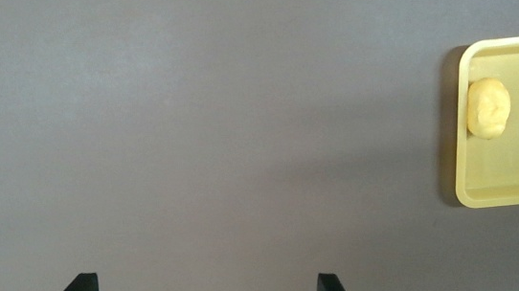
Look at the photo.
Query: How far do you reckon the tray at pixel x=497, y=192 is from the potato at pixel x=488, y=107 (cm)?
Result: 16 cm
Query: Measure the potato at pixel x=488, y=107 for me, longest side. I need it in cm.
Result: 9 cm
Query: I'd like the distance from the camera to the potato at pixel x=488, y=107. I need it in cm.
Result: 54 cm
